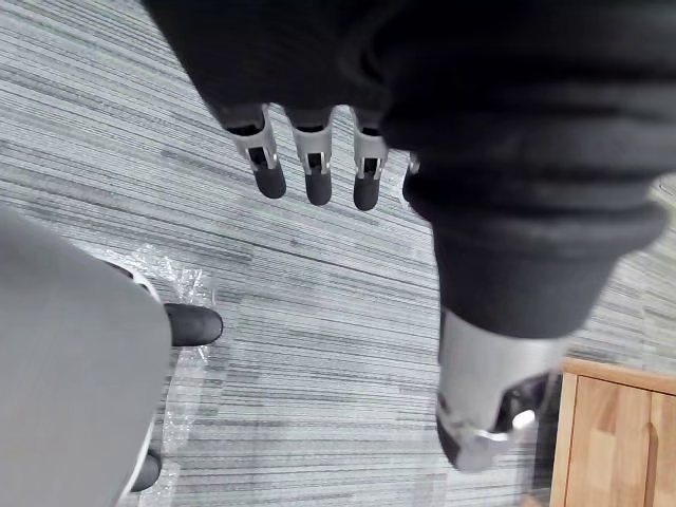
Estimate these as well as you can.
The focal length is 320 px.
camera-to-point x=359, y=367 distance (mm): 646
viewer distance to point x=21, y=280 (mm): 149
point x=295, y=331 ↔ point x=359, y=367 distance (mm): 158
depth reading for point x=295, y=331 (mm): 589
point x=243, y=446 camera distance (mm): 542
